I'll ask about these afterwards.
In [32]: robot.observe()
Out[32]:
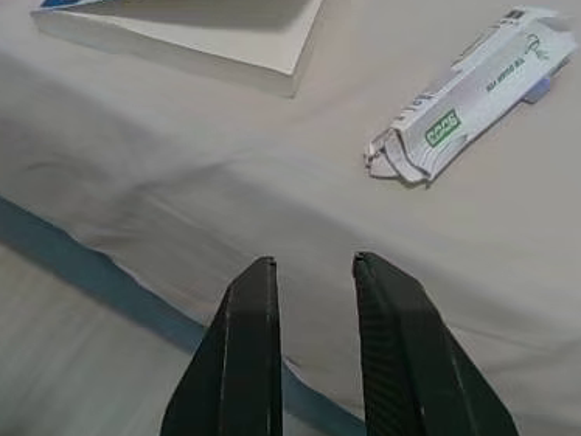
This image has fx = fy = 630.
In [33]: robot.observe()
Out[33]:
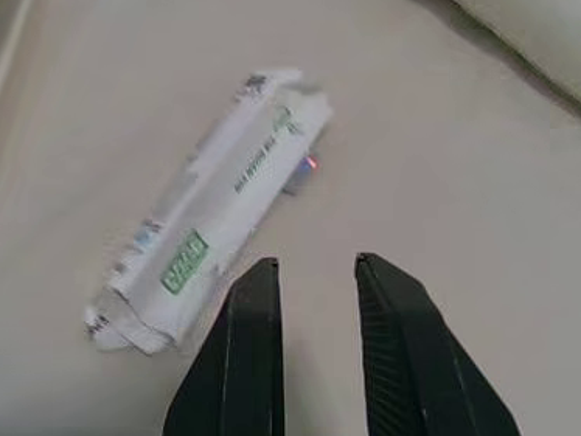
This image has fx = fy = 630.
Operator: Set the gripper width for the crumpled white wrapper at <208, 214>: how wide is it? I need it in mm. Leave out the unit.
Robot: 33
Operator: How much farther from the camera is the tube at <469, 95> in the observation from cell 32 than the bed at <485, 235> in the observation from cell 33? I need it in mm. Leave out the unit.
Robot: 43
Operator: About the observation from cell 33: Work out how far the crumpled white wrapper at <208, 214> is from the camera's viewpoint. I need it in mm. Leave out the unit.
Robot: 222
